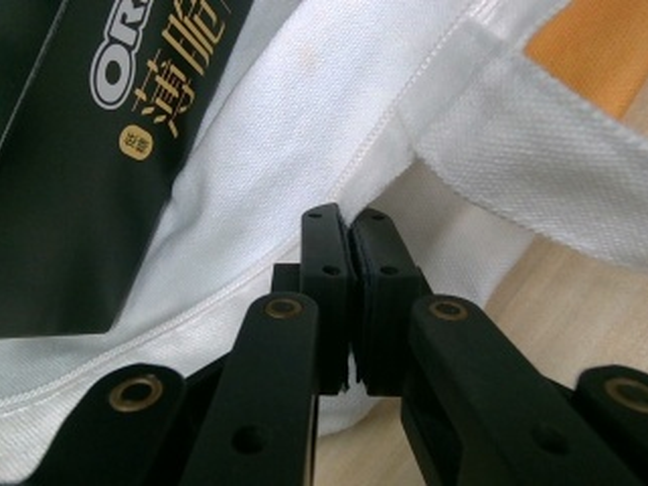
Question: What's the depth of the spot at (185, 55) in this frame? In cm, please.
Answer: 11.8 cm

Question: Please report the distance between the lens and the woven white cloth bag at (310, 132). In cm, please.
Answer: 11.5 cm

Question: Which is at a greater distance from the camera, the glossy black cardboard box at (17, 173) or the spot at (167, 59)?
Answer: The spot at (167, 59)

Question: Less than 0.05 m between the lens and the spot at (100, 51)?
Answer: No

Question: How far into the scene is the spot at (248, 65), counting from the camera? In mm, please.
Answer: 133 mm

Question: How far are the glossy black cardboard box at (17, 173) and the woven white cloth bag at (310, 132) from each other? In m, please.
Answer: 0.067 m

